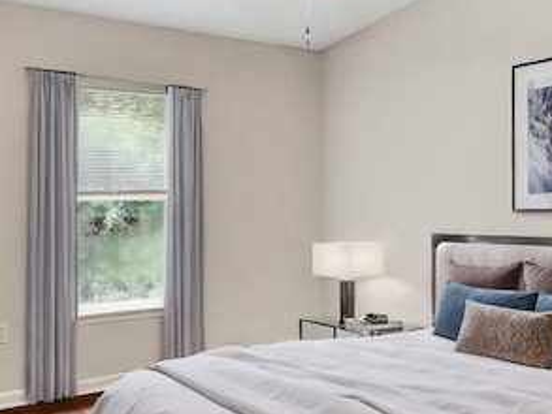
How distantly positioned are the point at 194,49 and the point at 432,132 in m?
1.94

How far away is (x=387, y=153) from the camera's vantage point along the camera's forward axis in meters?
5.00

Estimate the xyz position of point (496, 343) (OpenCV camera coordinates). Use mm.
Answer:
(1013, 628, 3033)

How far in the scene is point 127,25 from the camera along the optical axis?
16.5 feet

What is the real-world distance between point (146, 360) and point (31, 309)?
36.0 inches

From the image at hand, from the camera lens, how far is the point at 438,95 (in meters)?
4.53

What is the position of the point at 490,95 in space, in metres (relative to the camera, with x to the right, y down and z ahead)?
(1.34, -0.70, 4.12)

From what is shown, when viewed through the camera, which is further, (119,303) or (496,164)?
(119,303)

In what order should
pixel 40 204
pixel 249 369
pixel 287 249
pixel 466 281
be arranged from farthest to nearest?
pixel 287 249 > pixel 40 204 > pixel 466 281 > pixel 249 369

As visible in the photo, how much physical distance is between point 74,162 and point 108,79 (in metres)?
0.64

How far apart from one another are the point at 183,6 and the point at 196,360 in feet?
8.56

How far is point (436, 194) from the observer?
4554 millimetres

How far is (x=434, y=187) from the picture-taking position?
457 centimetres

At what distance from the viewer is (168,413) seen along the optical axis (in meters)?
2.50

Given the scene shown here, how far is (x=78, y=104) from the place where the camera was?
16.0 ft

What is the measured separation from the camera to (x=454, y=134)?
4383 millimetres

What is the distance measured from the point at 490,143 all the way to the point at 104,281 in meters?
2.88

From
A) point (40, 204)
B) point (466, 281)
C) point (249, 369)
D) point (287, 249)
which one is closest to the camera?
point (249, 369)

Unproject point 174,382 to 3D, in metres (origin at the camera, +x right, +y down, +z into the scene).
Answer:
(-0.40, 0.71, 2.83)

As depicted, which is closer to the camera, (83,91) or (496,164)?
(496,164)

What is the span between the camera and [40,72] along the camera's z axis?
467 centimetres

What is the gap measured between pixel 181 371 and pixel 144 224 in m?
2.38

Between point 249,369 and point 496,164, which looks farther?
point 496,164
